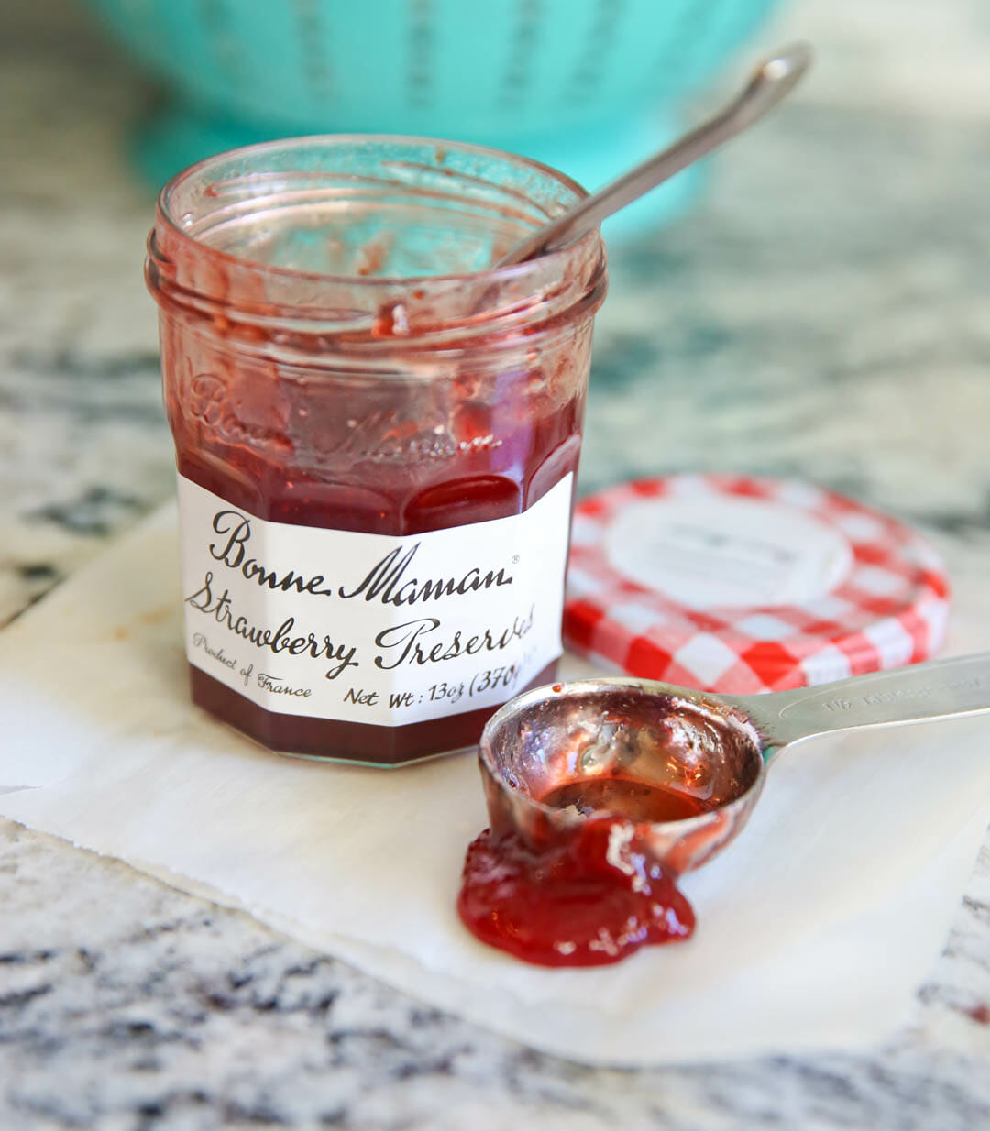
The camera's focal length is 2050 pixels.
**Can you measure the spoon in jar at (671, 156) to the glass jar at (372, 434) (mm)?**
It's about 71 mm.

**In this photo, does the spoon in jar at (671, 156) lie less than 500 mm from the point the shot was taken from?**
yes

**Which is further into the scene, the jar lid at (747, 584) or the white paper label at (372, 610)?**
The jar lid sits farther back.

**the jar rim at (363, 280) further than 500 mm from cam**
no

